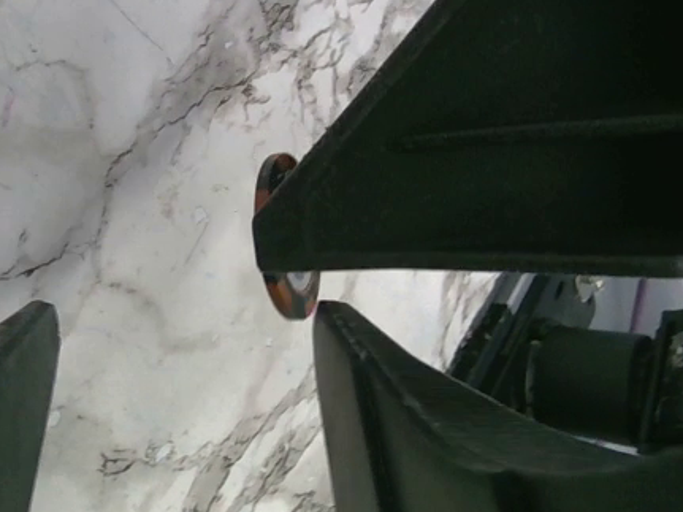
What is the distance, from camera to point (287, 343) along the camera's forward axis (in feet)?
0.90

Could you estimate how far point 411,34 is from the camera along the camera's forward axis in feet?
0.41

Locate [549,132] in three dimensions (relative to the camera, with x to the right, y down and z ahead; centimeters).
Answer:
(3.3, -2.1, 12.0)

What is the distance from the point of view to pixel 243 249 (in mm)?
252

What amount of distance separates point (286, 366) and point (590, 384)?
0.20 m

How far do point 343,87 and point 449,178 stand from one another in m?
0.18

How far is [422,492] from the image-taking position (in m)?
0.08

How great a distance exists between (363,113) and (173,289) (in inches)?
4.69

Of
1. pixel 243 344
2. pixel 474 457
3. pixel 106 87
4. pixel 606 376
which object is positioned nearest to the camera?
pixel 474 457

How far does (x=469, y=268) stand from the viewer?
0.428ft

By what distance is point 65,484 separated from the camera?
0.20 m

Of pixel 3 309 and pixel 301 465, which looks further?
pixel 301 465

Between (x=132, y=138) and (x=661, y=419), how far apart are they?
0.29 metres

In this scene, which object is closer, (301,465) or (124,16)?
(124,16)

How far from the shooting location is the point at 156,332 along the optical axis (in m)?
0.22

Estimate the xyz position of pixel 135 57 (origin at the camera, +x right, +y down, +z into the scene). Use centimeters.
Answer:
(-6.6, -6.3, 21.0)

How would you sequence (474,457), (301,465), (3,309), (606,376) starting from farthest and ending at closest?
(606,376), (301,465), (3,309), (474,457)

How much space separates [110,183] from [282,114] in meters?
0.09

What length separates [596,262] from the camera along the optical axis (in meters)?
0.12

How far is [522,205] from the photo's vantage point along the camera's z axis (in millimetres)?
129

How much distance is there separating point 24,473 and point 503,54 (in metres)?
0.11

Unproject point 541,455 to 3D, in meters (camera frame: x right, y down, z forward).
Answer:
(0.019, 0.019, 0.072)

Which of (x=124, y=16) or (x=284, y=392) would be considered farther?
(x=284, y=392)
